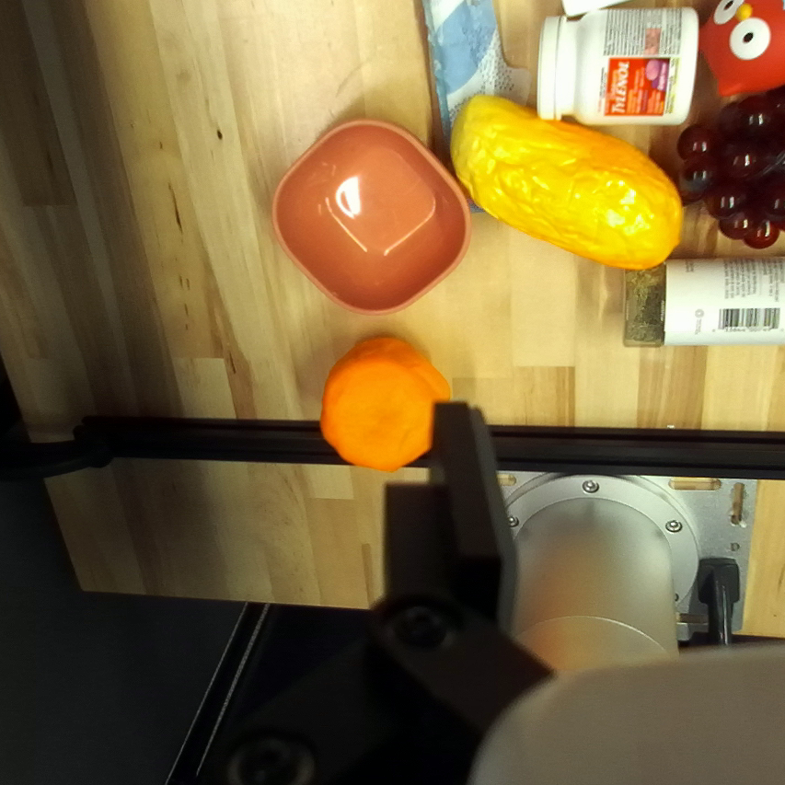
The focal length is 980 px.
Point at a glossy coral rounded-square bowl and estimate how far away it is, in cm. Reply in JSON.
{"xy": [367, 199], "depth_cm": 51.4}
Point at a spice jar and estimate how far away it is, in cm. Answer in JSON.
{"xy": [778, 299], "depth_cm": 46.1}
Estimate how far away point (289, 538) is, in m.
0.673
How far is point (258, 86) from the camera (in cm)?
50.7
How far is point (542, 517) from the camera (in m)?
0.569
